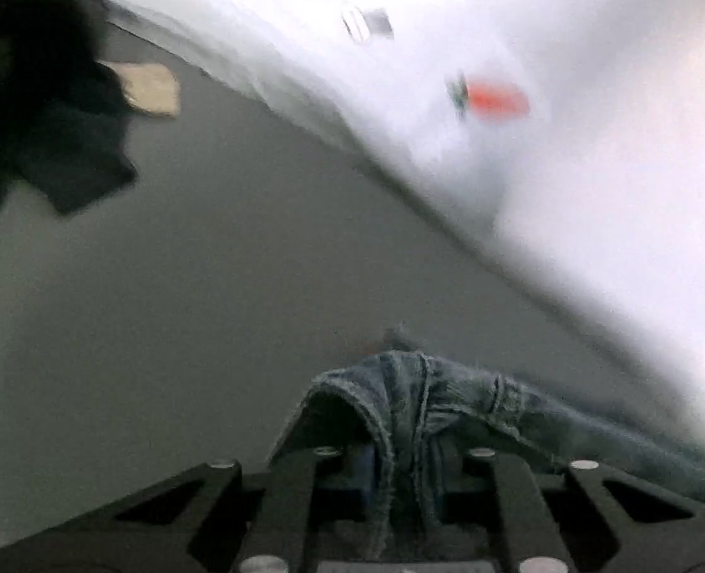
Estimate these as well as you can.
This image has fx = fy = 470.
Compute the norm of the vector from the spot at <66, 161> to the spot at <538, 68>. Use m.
About 0.424 m.

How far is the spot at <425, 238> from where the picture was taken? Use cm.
About 49.1 cm.

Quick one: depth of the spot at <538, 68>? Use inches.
About 14.1 in.

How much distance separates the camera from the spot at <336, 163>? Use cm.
About 50.7 cm.

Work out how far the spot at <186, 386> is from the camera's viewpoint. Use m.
About 0.300 m.

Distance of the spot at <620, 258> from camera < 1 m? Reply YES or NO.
YES.

